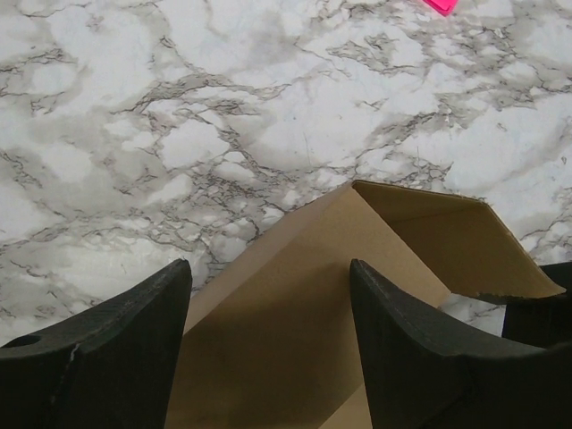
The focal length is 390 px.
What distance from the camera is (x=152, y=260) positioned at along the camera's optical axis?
0.321 m

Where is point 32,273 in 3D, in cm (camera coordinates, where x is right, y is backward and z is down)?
(-20.1, -30.4, 4.6)

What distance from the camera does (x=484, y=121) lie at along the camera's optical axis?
1.285 feet

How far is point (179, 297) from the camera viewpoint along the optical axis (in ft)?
0.434

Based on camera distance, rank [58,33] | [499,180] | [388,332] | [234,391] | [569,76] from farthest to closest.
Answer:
1. [569,76]
2. [499,180]
3. [58,33]
4. [234,391]
5. [388,332]

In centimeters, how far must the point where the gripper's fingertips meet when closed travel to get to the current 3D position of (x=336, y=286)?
2.7

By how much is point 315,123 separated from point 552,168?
258mm

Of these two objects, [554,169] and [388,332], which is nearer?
[388,332]

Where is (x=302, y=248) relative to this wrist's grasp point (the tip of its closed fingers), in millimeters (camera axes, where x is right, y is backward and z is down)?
(13, 1, -8)

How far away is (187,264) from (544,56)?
0.455 meters

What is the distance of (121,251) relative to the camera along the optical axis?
0.318 metres

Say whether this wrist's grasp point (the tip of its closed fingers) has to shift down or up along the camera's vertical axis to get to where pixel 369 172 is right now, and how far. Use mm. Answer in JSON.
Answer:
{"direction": "up", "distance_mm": 60}

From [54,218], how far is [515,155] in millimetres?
435

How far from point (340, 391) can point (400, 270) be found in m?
0.052

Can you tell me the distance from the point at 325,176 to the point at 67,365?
30.5cm

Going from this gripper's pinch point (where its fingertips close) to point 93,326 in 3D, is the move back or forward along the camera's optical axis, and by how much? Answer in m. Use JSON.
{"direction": "back", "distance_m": 0.066}

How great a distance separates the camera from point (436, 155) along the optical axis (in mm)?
378

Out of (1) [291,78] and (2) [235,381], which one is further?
(1) [291,78]

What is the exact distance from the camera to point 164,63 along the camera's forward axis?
1.118 ft

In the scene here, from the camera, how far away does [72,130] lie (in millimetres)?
321

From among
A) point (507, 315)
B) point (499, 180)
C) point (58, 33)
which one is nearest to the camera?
point (507, 315)

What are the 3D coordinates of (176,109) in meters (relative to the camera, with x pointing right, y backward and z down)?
(-0.096, -0.338, -0.091)

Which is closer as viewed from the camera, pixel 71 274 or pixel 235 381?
pixel 235 381

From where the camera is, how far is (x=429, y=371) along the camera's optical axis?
68 mm

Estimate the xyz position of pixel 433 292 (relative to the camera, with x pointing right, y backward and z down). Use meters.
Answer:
(0.058, -0.152, 0.031)

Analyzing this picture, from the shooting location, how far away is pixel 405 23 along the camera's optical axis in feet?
1.272

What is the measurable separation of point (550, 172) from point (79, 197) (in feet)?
1.487
